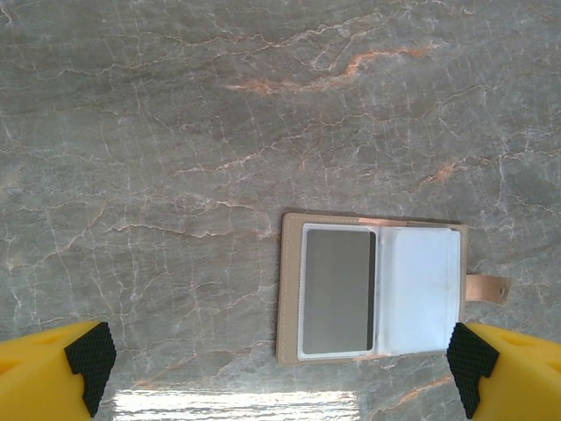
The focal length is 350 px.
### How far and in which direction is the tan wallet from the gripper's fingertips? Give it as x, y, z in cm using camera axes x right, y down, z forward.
(7.0, 2.4, 16.2)

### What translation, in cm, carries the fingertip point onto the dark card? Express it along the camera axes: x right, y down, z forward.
(4.3, 2.4, 15.6)

